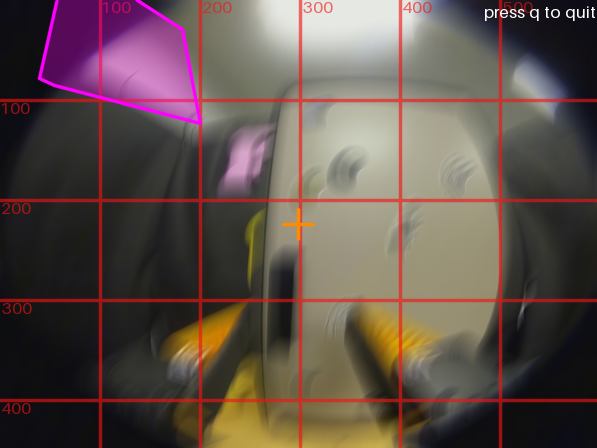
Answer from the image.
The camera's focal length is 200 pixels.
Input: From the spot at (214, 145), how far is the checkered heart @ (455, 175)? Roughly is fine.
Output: Approximately 44 in
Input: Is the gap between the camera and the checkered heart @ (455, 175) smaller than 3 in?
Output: No
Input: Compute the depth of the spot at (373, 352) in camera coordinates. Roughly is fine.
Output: Approximately 3 in
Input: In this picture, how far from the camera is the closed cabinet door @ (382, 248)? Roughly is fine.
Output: Approximately 9 in
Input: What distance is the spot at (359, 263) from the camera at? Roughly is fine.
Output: Approximately 9 in
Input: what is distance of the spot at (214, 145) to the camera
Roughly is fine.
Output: Approximately 38 in
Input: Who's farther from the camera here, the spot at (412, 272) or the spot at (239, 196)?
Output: The spot at (239, 196)
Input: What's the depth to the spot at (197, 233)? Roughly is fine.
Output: Approximately 34 in
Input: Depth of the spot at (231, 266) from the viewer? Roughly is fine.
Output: Approximately 31 in
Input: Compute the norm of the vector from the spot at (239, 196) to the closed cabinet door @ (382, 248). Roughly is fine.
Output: Approximately 29 in
